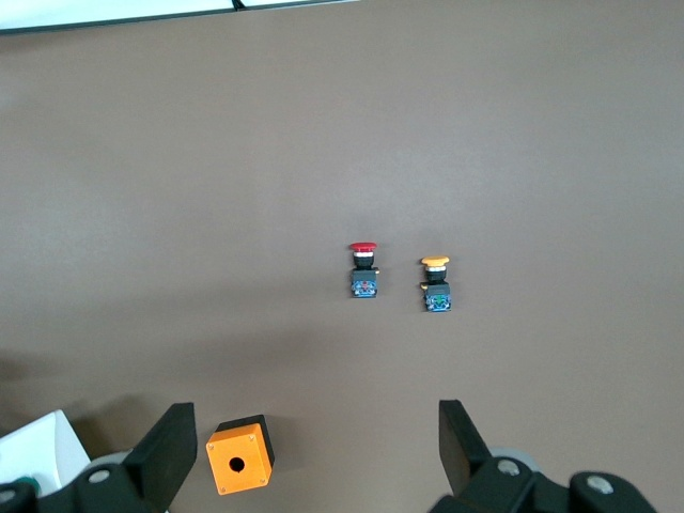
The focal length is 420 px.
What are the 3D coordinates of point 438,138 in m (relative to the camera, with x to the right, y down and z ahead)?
(0.136, -0.173, 0.598)

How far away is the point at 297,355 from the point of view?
625 millimetres

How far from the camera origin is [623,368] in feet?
2.043

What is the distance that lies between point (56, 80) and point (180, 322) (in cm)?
39.5

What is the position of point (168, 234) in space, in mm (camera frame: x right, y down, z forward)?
(-262, -35, 612)

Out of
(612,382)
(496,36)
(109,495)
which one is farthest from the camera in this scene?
(612,382)

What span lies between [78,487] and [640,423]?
0.768 meters

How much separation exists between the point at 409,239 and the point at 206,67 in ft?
1.265

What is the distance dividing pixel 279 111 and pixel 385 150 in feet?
0.534

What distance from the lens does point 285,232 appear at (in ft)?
2.003

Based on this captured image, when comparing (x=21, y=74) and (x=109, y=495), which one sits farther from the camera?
(x=21, y=74)

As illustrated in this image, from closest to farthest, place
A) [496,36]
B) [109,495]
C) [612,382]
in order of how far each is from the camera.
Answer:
[109,495], [496,36], [612,382]

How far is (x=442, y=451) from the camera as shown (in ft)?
0.477

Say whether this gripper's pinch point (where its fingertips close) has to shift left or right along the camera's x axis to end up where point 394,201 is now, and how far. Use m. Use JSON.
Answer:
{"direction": "right", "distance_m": 0.084}

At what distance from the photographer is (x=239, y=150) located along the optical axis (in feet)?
1.974

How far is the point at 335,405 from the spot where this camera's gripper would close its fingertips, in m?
0.496

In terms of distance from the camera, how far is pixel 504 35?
0.585 metres

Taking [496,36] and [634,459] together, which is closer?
[496,36]

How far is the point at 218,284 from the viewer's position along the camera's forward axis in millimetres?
618

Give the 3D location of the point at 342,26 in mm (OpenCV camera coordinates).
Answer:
(-3, -331, 586)

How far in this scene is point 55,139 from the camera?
0.603 metres

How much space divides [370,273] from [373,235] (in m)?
0.059

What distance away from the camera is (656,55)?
0.584m

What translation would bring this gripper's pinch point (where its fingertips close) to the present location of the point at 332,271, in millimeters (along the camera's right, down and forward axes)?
(-7, -39, 451)

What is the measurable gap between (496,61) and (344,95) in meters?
0.223

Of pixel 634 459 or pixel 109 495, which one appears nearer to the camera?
pixel 109 495

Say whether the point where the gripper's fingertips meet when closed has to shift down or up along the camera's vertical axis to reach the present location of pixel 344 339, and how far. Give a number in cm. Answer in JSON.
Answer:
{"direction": "down", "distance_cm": 6.2}
